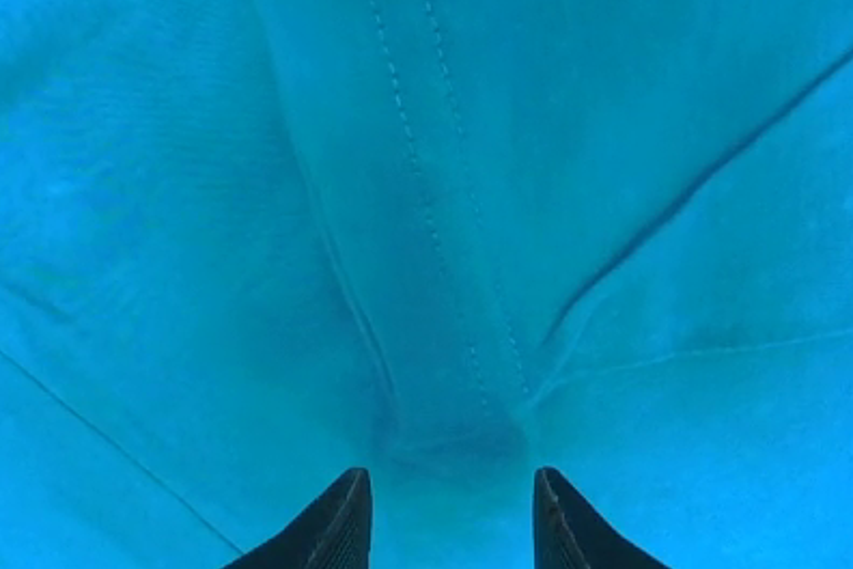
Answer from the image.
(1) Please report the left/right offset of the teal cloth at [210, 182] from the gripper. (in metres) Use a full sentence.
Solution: The side-to-side move that centers the gripper on the teal cloth at [210, 182] is 0.037 m to the left.
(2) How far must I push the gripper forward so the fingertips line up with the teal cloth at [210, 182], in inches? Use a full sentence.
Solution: The fingertips would come level with the teal cloth at [210, 182] after a forward move of 1.0 in.
